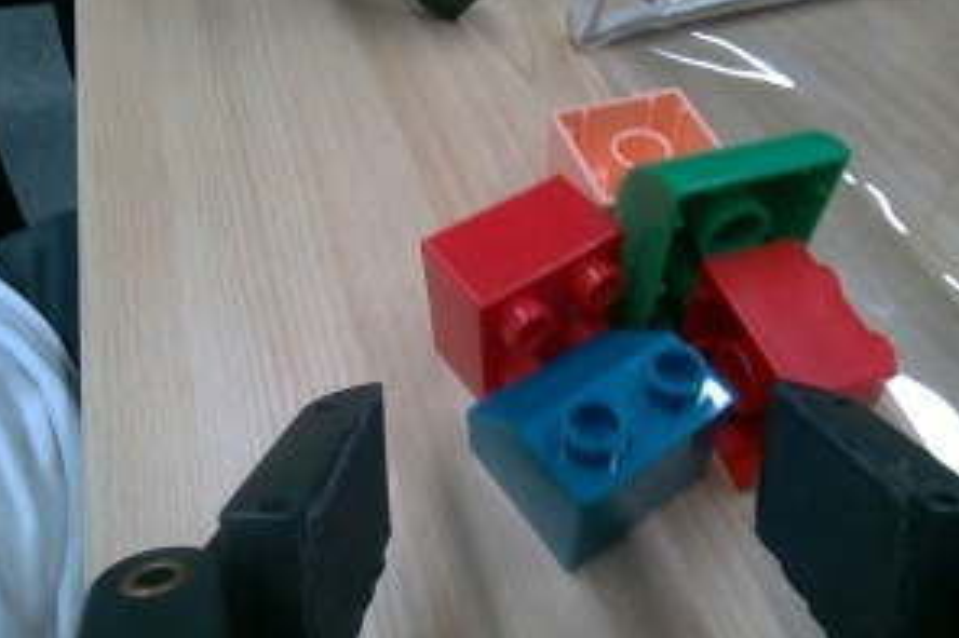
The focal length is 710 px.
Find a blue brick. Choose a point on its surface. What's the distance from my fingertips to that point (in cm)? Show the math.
Where the fingertips would meet: at (573, 436), depth: about 11.2 cm
Blue brick: at (591, 438), depth: about 10.6 cm
Forward = object depth - fingertip depth = 10.6 - 11.2 = -0.6 cm
Right of the fingertips: about 0.2 cm
Down from the fingertips: about 0.0 cm
Distance = sqrt(forward^2 + right^2 + down^2) = sqrt((-0.6)^2 + 0.2^2 + 0.0^2) = 0.6 cm
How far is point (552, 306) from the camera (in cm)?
12.4
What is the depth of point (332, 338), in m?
0.15
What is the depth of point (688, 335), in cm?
13.0
